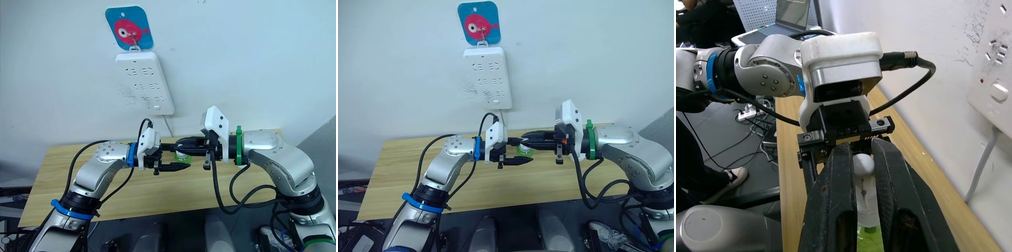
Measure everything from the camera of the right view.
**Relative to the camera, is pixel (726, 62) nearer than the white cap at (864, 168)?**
No.

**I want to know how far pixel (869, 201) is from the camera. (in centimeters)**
Approximately 10.4cm.

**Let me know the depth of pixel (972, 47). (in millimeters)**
Approximately 245mm.

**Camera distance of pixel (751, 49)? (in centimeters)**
Approximately 22.6cm.

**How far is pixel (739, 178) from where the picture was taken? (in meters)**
Approximately 1.154m.

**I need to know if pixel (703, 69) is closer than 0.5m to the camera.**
Yes.

